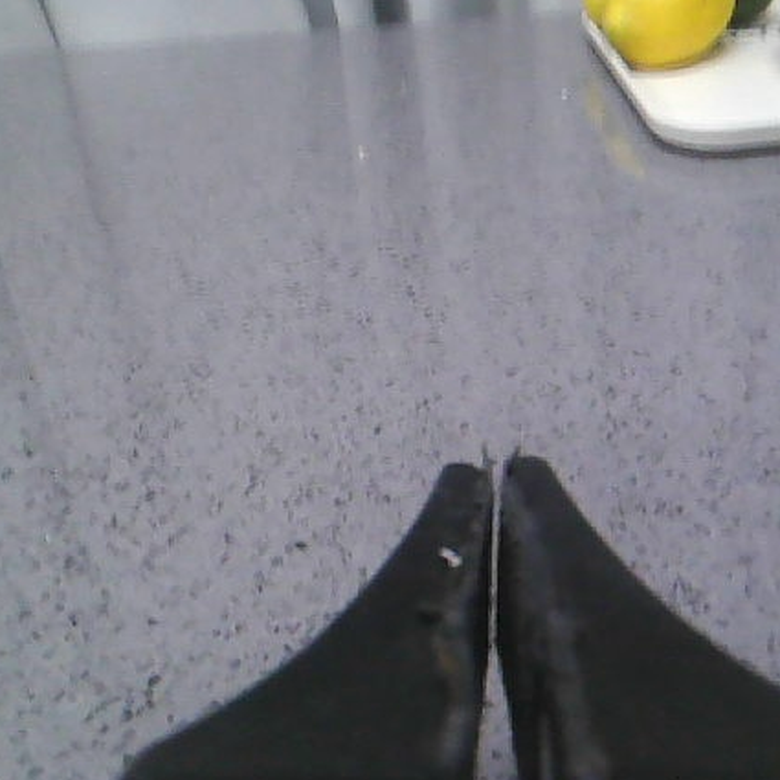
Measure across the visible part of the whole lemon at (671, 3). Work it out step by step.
Real size ≈ 7.3 cm
Edge pixels: (604, 3), (733, 3)
Size in pixels = 733 − 604 = 129 px
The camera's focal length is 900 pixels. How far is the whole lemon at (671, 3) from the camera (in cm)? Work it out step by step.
Distance from the camera = focal length × real size ÷ size in pixels = 900 × 7.3 ÷ 129 = 50.9 cm
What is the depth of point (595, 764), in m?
0.06
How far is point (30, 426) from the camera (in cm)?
26.1
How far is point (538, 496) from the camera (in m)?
0.10
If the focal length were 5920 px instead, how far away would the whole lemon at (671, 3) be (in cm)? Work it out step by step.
Distance from the camera = focal length × real size ÷ size in pixels = 5920 × 7.3 ÷ 129 = 335.0 cm
